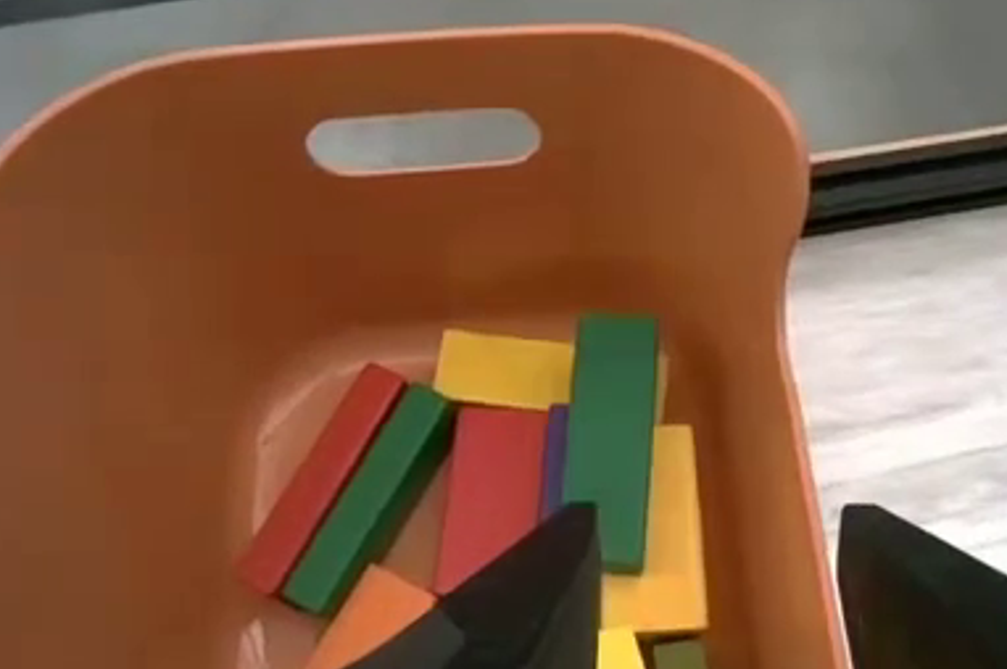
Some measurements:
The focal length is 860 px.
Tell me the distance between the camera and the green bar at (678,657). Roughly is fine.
0.23 metres.
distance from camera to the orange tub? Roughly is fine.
0.23 metres.
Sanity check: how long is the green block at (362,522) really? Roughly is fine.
0.07 metres.
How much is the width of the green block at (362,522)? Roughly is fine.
0.02 metres.
